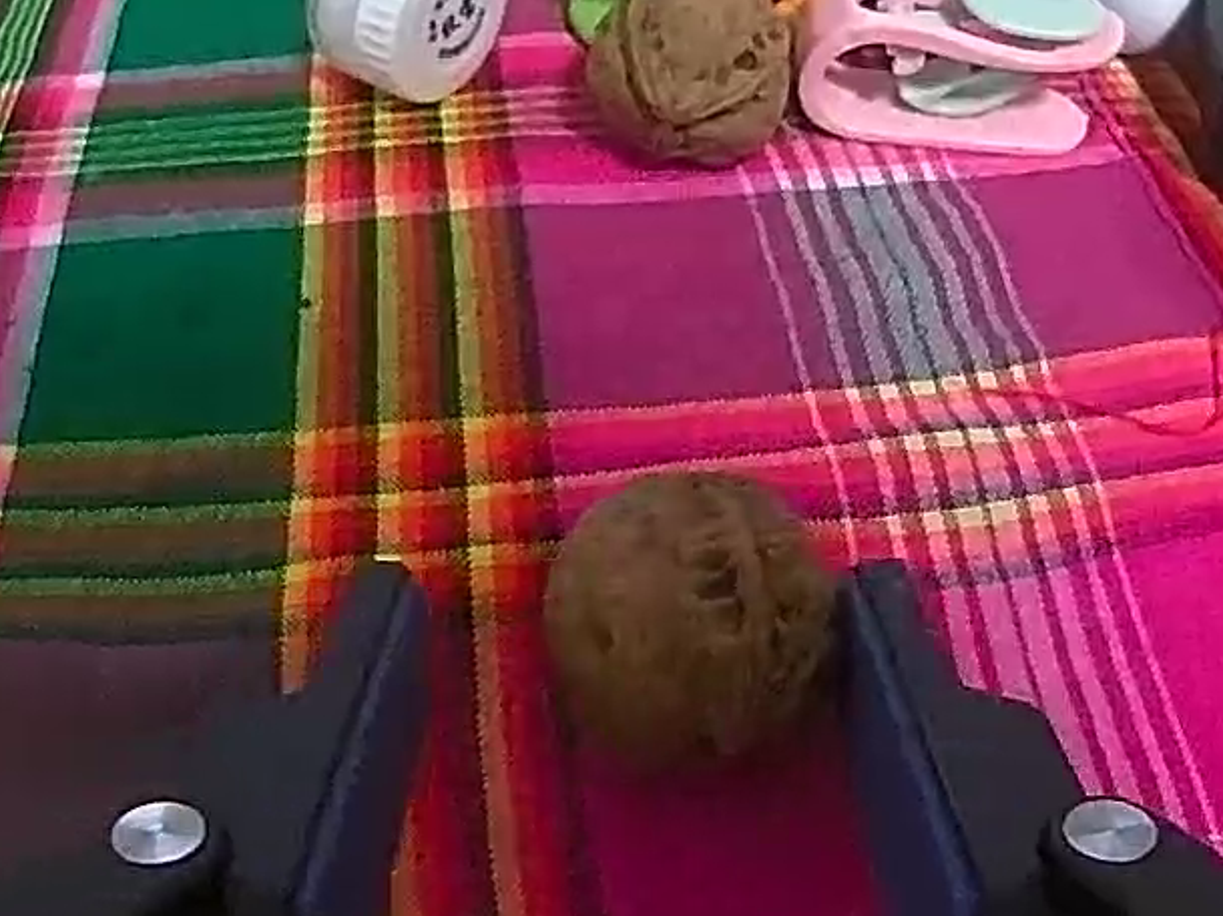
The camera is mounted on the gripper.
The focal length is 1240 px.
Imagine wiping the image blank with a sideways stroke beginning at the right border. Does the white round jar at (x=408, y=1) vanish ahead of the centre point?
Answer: no
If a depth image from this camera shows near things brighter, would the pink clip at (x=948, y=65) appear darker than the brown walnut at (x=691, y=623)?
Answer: yes
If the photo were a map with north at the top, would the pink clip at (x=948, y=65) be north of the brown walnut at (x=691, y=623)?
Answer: yes
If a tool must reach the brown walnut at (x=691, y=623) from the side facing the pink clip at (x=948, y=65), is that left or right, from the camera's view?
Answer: right
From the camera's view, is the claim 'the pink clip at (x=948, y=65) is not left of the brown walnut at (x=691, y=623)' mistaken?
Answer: no
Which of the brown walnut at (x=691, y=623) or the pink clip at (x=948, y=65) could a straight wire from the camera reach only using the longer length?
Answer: the pink clip
